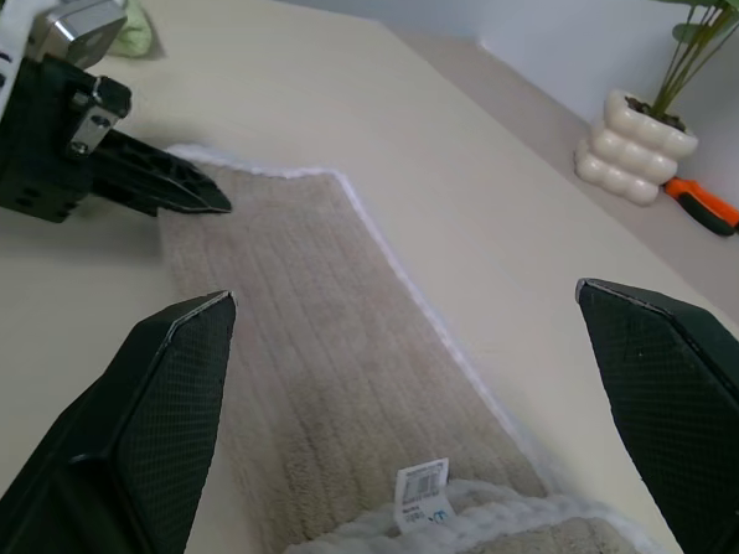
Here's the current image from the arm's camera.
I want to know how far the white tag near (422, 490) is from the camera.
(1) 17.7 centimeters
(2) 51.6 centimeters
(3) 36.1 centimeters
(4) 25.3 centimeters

1

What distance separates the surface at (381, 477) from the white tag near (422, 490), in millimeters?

15 millimeters

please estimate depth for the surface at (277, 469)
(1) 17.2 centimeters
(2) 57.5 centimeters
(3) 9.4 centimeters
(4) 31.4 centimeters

1

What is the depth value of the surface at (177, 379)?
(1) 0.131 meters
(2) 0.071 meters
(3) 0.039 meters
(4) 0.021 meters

2

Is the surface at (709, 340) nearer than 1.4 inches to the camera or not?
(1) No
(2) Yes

1

